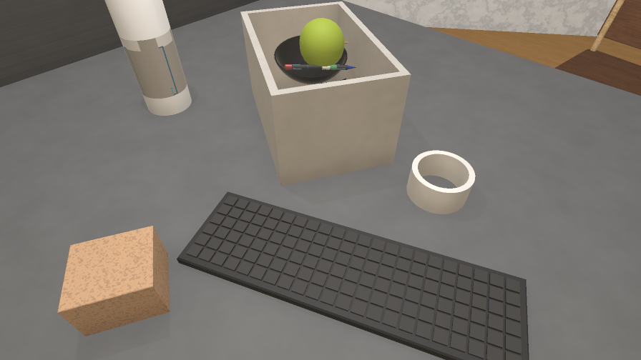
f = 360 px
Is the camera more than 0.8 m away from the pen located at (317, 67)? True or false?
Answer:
false
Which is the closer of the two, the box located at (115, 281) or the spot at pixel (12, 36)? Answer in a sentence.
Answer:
Between the box located at (115, 281) and the spot at pixel (12, 36), the one closer to the camera is the box located at (115, 281).
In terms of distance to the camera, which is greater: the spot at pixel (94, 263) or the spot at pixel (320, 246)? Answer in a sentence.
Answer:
In this photo, of the spot at pixel (94, 263) and the spot at pixel (320, 246), the more distant one is the spot at pixel (320, 246).
